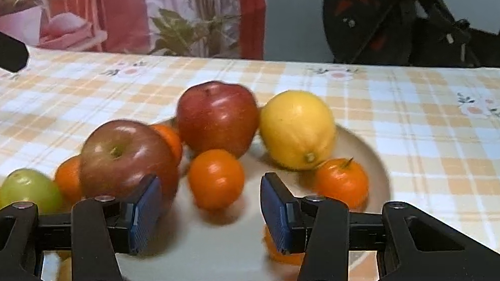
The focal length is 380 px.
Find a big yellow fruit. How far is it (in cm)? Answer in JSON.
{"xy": [296, 124], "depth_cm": 24.6}
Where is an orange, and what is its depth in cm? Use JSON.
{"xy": [215, 172], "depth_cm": 22.6}
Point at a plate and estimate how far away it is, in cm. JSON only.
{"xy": [195, 247], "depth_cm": 21.0}
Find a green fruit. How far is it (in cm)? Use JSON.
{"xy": [33, 185], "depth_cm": 21.1}
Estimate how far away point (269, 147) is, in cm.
25.9
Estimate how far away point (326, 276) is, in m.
0.062
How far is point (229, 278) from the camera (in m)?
0.186
